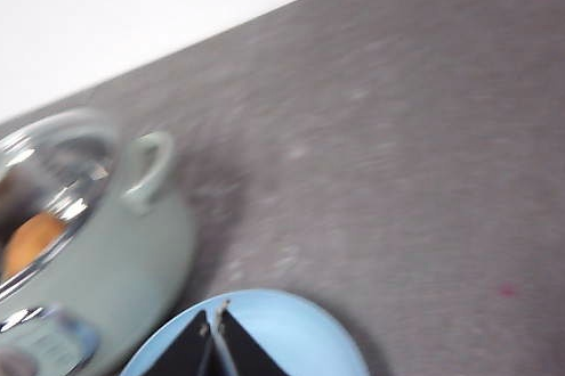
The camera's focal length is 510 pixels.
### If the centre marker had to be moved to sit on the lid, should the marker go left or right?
left

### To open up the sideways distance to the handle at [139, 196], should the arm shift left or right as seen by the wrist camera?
right

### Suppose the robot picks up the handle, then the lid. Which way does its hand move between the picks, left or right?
left

